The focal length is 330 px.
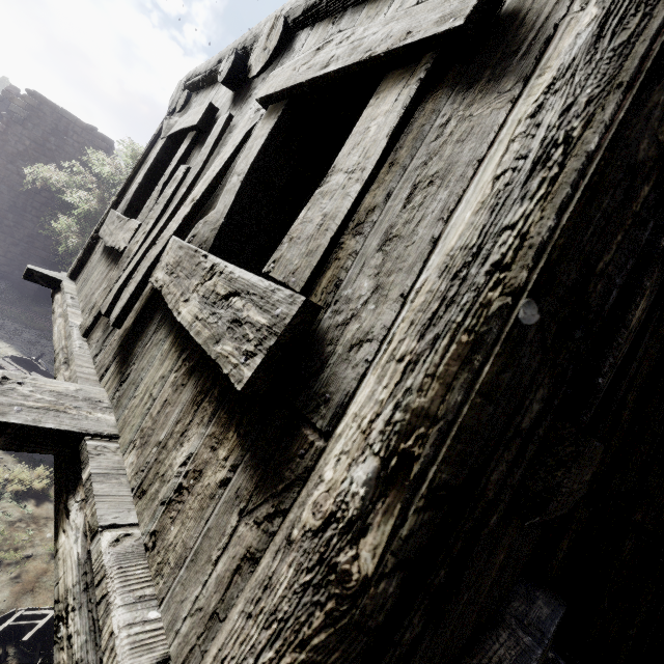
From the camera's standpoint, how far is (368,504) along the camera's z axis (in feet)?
2.08

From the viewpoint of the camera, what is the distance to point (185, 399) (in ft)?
4.25

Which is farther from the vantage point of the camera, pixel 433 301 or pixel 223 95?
pixel 223 95

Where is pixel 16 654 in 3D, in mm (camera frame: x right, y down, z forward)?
(-4453, 4541, 4680)

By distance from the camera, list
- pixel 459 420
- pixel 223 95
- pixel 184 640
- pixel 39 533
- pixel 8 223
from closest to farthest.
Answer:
pixel 459 420
pixel 184 640
pixel 223 95
pixel 39 533
pixel 8 223

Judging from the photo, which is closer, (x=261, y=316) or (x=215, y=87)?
(x=261, y=316)

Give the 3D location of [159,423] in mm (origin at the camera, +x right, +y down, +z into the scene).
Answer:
(-706, 375, 1356)

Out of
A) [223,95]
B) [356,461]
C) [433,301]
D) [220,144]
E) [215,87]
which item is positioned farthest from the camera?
[215,87]

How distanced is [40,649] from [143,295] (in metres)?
6.04

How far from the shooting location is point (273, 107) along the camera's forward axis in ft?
6.01

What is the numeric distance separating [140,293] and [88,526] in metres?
1.25

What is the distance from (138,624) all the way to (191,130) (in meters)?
3.26

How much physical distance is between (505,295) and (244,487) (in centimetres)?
80

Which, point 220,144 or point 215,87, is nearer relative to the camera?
point 220,144

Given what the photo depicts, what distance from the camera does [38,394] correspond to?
1.53 metres

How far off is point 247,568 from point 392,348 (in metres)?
0.63

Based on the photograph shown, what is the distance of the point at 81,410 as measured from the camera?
5.15 ft

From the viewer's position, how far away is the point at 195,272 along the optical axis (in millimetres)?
1475

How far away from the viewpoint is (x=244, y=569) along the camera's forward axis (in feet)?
2.63

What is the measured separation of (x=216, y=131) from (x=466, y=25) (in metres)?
1.97

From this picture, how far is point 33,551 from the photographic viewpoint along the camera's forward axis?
6.14 meters

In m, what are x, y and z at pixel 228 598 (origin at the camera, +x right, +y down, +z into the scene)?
(-0.25, 0.64, 0.80)

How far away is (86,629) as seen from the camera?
915 millimetres
